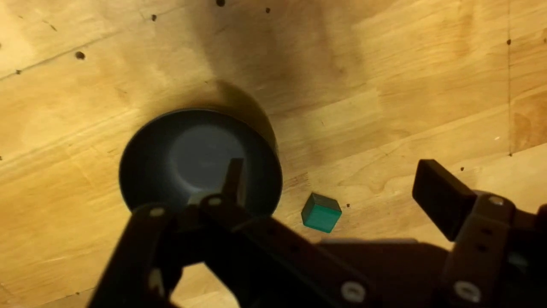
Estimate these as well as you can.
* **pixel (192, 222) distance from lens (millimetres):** 111
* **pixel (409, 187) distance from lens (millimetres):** 415
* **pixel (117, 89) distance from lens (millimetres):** 342
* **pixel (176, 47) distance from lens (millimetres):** 328
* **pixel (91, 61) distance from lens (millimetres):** 328
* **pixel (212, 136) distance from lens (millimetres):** 371
